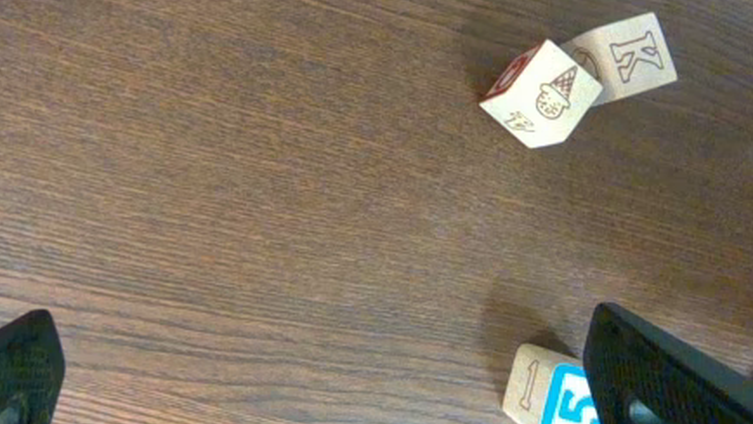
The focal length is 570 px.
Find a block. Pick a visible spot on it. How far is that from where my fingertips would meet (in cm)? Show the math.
Where the fingertips would meet: pixel (321, 338), depth ≈ 9.5 cm
Block: pixel (543, 92), depth ≈ 22.2 cm
Ahead = object depth − fingertip depth = 22.2 − 9.5 = 12.7 cm
Right of the fingertips ≈ 8.6 cm
Down from the fingertips ≈ -5.2 cm
Distance = √(ahead² + right² + down²) = √(12.7² + 8.6² + (-5.2)²) = 16.2 cm
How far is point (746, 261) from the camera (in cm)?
25.8
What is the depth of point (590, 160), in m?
0.25
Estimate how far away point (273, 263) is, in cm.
23.1
